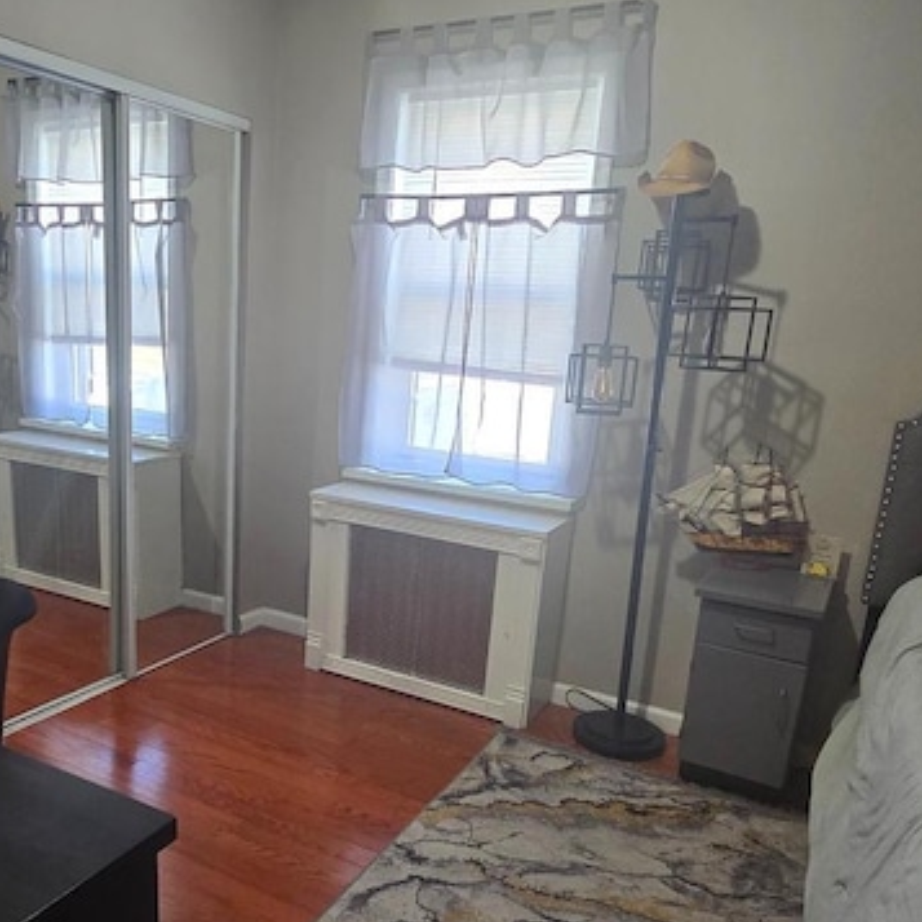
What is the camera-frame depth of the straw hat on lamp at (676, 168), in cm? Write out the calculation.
Opposite edges: (653, 201), (708, 146)
Real size across the line of sight ~ 22.7 cm
Size in pixels = sqrt((708 - 653)**2 + (201 - 146)**2) = 78 px
Focal length ~ 880 px
Distance = focal length * real size / size in pixels = 880 * 22.7 / 78 = 256.1 cm
